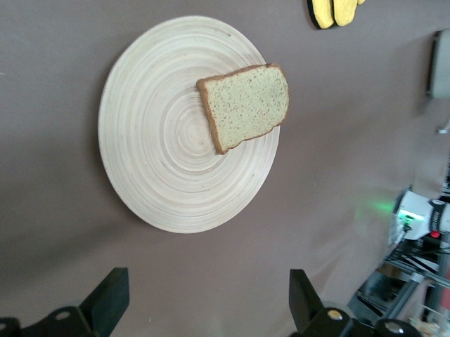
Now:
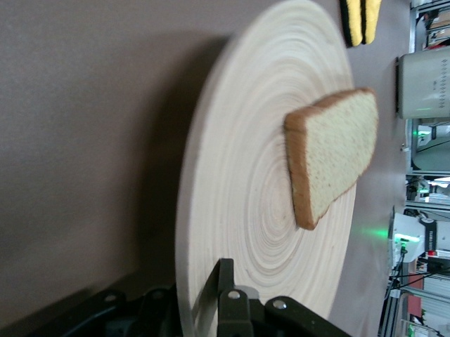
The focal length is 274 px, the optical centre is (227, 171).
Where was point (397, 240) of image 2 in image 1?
[402, 216]
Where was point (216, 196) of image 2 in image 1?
[131, 114]
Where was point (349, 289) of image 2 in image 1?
[304, 229]
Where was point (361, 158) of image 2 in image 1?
[273, 114]
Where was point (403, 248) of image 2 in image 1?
[406, 224]
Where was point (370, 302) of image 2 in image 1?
[344, 256]
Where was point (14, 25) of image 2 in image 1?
[46, 39]
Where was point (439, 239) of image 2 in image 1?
[443, 220]
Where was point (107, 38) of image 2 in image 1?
[83, 41]
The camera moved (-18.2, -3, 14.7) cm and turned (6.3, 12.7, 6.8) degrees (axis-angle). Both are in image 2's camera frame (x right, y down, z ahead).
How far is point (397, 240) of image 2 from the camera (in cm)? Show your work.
In image 1: (402, 216)
Lens distortion: small
Corrected for the turn = (402, 216) rotated by (-6.3, -12.7, -6.8) degrees = (334, 225)
Disparity in x = 334 - 397 = -63 px
Pixels from centre = 334 - 227 = 107 px
Depth = (focal length * move right - pixels from centre * move ahead) / disparity = (274 * (-18.2) - 107 * 14.7) / (-63) = (-4986.8 - 1572.9) / (-63) = -6559.7 / (-63) = 104.1 cm
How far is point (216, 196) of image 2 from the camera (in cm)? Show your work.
In image 1: (131, 114)
Lens distortion: small
Corrected for the turn = (131, 114) rotated by (-6.3, -12.7, -6.8) degrees = (53, 157)
Disparity in x = 53 - 216 = -163 px
Pixels from centre = 53 - 227 = -174 px
Depth = (focal length * move right - pixels from centre * move ahead) / disparity = (274 * (-18.2) - (-174) * 14.7) / (-163) = (-4986.8 - (-2557.8)) / (-163) = -2429 / (-163) = 14.9 cm
